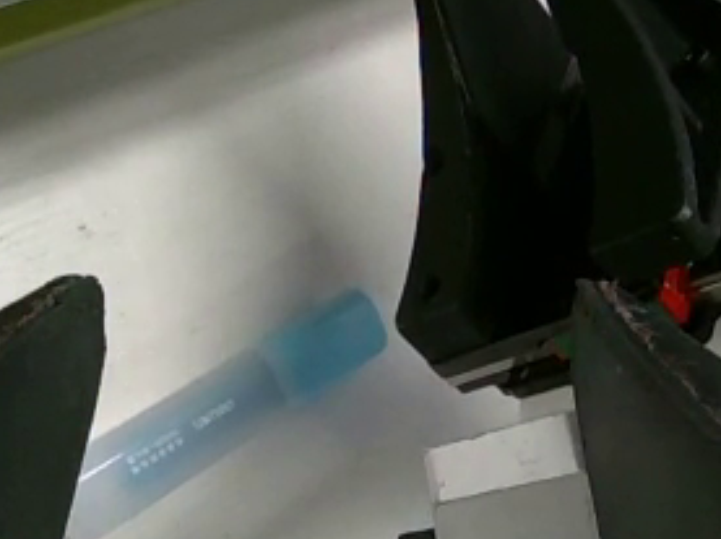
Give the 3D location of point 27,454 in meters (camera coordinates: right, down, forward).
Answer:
(-0.038, 0.021, 0.120)

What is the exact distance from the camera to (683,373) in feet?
0.34

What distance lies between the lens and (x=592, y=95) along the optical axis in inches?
8.00

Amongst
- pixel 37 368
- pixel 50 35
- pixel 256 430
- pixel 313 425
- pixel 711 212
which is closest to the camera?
pixel 37 368

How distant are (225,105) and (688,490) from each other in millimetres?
262

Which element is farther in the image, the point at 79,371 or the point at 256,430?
the point at 256,430

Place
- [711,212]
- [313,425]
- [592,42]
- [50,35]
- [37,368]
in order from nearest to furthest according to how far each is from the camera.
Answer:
[37,368] < [711,212] < [592,42] < [50,35] < [313,425]

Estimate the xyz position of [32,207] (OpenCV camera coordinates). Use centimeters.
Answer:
(-9.4, -1.8, 29.1)

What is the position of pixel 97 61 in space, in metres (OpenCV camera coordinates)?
(-0.081, -0.064, 0.310)

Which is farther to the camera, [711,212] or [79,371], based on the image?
[711,212]

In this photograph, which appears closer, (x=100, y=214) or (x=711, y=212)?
(x=711, y=212)

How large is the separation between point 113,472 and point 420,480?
4.64 inches

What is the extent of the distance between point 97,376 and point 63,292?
1.9 centimetres

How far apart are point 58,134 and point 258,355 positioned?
90 millimetres

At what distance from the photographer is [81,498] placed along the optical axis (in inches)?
11.06

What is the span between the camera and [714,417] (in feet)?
0.30

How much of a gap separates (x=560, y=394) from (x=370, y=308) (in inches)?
5.00

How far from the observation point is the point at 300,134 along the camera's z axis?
1.159ft

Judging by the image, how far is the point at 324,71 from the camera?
0.36 m

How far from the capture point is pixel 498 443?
163 millimetres

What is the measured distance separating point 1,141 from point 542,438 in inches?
7.67

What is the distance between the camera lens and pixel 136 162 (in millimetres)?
313

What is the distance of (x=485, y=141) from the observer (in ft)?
0.74
